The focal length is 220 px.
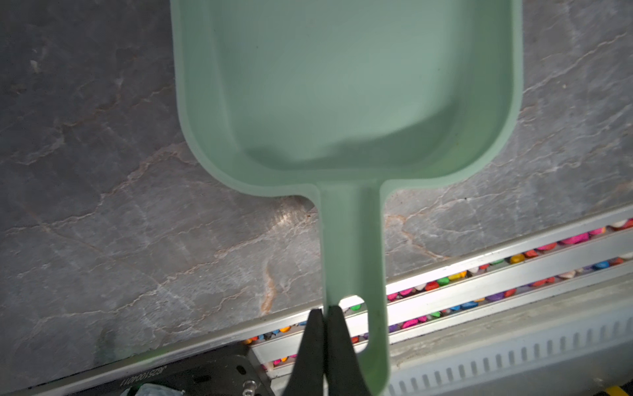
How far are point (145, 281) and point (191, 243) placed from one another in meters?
0.051

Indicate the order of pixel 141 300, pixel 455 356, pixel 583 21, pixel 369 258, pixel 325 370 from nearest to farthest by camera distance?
pixel 325 370, pixel 369 258, pixel 583 21, pixel 141 300, pixel 455 356

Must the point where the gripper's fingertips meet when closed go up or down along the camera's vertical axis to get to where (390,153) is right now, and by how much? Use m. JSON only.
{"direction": "up", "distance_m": 0.073}

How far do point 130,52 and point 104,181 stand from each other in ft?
0.250

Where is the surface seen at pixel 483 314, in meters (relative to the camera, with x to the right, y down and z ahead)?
(0.137, 0.094, 0.187)

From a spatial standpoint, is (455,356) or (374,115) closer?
(374,115)

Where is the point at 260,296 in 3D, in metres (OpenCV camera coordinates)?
(-0.047, 0.074, 0.173)

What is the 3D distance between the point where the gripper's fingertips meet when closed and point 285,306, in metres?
0.092

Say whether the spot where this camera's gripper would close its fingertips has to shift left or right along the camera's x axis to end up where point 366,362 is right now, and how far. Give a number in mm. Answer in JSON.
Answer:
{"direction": "right", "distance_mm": 20}

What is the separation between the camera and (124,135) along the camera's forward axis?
0.436 ft

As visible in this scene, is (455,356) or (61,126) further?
(455,356)

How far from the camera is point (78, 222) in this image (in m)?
0.151

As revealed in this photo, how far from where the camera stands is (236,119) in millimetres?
120

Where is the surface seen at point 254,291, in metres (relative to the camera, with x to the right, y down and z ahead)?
(-0.051, 0.069, 0.171)

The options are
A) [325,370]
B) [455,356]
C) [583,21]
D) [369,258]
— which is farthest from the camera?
[455,356]

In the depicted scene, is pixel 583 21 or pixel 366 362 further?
pixel 583 21

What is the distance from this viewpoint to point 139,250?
0.158 meters

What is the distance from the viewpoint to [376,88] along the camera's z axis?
120 millimetres

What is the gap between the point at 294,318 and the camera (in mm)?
181

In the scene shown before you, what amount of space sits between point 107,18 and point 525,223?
27.7 cm

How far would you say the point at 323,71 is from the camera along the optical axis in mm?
118

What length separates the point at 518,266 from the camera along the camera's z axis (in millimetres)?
172

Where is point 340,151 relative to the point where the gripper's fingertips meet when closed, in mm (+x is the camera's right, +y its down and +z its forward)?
(12, -73, 31)

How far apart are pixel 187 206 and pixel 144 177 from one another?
0.098ft

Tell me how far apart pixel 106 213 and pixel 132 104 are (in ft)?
0.239

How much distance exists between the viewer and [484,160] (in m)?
0.091
